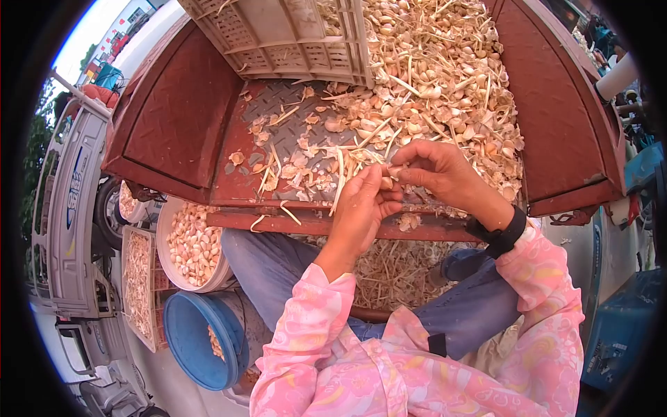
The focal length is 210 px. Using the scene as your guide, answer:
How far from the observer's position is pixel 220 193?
36.2 cm

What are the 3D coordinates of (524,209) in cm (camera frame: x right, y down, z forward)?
(33.9, -0.9, 29.3)

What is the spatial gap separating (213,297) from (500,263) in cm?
63.6

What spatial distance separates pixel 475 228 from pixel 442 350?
0.706 ft

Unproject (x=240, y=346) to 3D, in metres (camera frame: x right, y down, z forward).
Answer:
(-0.256, 0.329, 0.412)

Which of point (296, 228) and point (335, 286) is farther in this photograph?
point (296, 228)

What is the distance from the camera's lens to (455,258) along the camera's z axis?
518mm

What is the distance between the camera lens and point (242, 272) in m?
0.372

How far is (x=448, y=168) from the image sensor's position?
209 millimetres

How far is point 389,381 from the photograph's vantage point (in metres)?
0.191

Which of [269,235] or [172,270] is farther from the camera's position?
[172,270]

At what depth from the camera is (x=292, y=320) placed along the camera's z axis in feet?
0.812

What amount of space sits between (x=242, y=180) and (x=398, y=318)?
15.77 inches

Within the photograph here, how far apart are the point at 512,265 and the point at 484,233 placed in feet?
0.197

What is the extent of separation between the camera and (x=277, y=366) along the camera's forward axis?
209 millimetres

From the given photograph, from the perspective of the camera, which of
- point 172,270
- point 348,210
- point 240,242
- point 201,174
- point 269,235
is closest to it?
point 348,210

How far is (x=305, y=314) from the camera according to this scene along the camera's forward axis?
9.74 inches

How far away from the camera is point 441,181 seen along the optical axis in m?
0.217

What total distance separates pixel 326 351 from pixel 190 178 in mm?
379

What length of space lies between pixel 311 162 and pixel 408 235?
7.90 inches

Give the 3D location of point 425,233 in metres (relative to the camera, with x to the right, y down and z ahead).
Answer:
(0.134, 0.031, 0.330)

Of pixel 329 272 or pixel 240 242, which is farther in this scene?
pixel 240 242

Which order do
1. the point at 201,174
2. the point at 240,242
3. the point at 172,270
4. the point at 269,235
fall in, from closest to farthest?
the point at 201,174 < the point at 240,242 < the point at 269,235 < the point at 172,270
